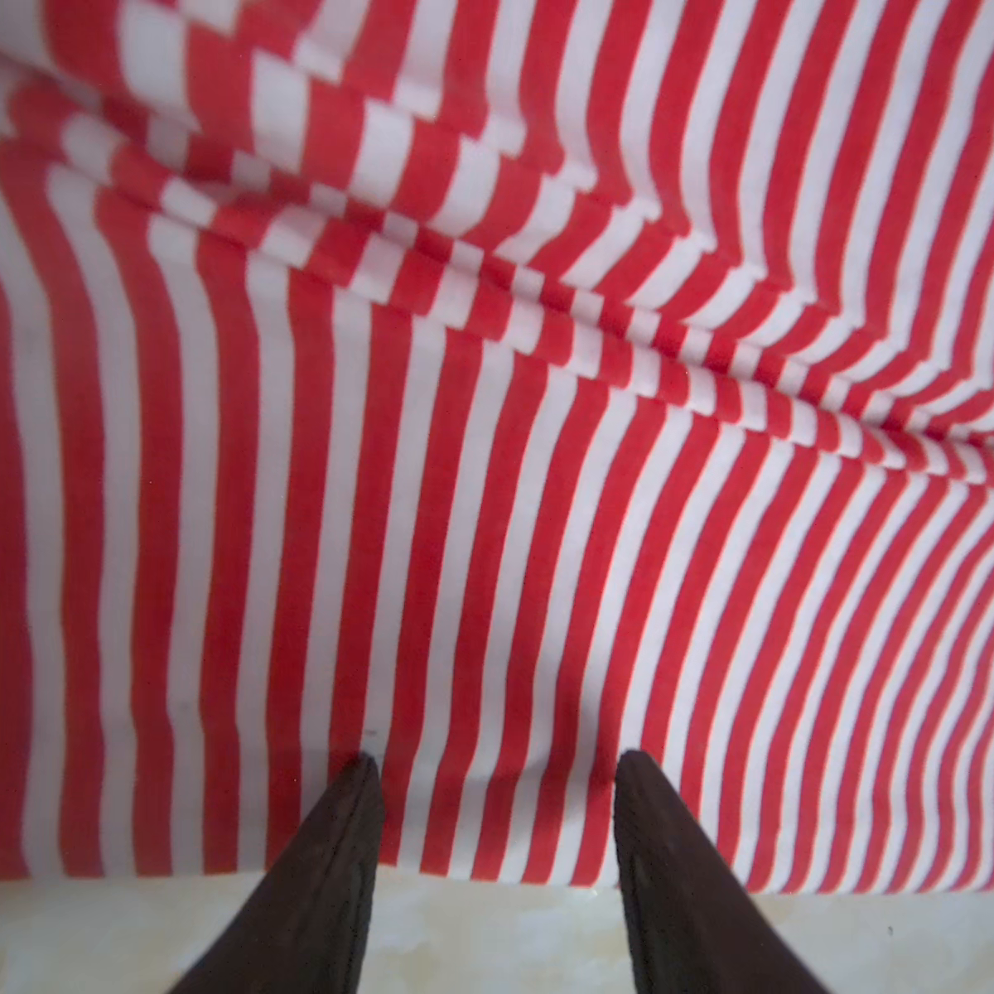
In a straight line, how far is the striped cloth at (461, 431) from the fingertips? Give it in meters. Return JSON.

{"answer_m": 0.059}

